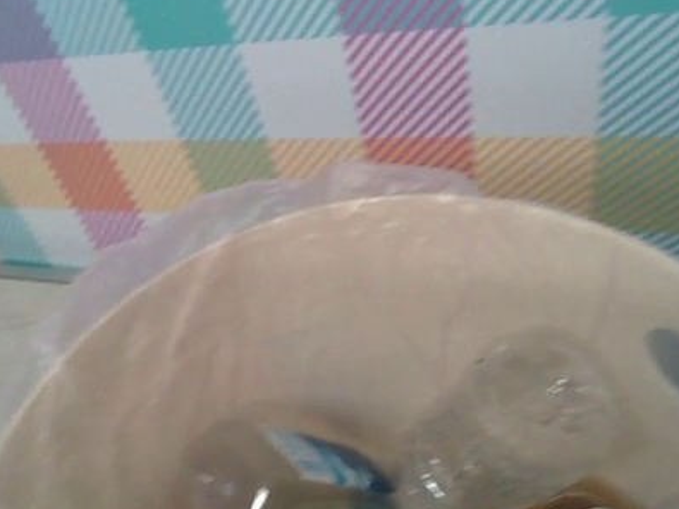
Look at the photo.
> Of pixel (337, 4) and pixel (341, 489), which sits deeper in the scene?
pixel (337, 4)
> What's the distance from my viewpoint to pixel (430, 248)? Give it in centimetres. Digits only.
29.1
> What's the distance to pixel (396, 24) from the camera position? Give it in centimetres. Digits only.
48.8
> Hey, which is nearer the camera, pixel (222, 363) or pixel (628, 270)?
pixel (628, 270)
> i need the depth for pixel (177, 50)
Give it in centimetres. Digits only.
55.4
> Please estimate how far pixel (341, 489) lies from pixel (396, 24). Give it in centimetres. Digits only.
32.5
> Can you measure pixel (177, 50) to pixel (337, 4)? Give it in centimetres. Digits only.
14.6
